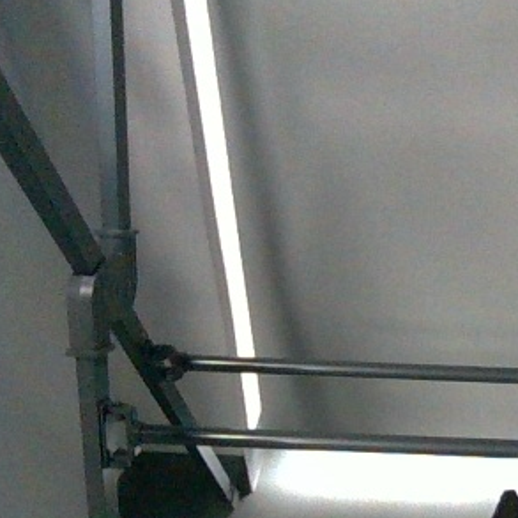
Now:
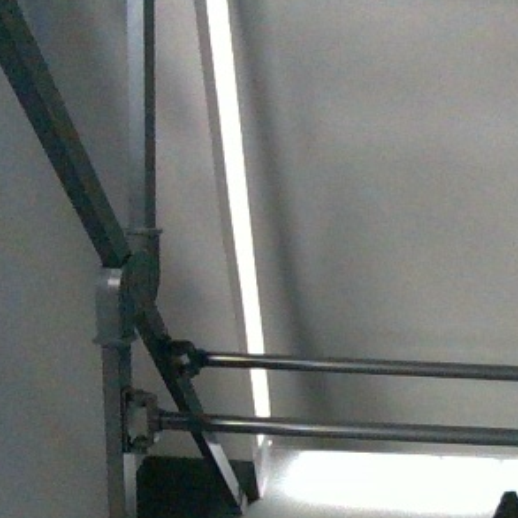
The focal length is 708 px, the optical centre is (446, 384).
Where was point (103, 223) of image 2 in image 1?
[70, 230]
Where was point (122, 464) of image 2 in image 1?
[102, 478]
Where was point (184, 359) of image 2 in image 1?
[167, 364]
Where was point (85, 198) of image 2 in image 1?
[48, 205]
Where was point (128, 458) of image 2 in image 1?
[107, 473]
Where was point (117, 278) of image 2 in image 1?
[90, 286]
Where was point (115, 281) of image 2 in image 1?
[88, 290]
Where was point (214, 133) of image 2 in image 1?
[194, 120]
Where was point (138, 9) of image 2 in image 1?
out of view
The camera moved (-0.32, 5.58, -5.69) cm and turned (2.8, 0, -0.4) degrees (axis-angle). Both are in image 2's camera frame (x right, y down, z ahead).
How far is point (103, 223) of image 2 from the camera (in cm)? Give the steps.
In image 1: (70, 230)
Lens distortion: small
Corrected for the turn = (70, 230) rotated by (-2.8, 0, 0.4) degrees = (75, 263)
Parallax in y = 263 - 223 = 40 px
Pixels from centre = 263 - 384 = -121 px
Depth = (focal length * move down - pixels from centre * move ahead) / parallax = (708 * 5.58 - (-121) * (-5.69)) / 40 = (3950.64 - 688.49) / 40 = 3262.15 / 40 = 81.6 cm
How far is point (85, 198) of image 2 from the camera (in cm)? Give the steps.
In image 1: (48, 205)
Lens distortion: small
Corrected for the turn = (48, 205) rotated by (-2.8, 0, 0.4) degrees = (54, 239)
Parallax in y = 239 - 198 = 41 px
Pixels from centre = 239 - 384 = -145 px
Depth = (focal length * move down - pixels from centre * move ahead) / parallax = (708 * 5.58 - (-145) * (-5.69)) / 41 = (3950.64 - 825.05) / 41 = 3125.59 / 41 = 76.2 cm
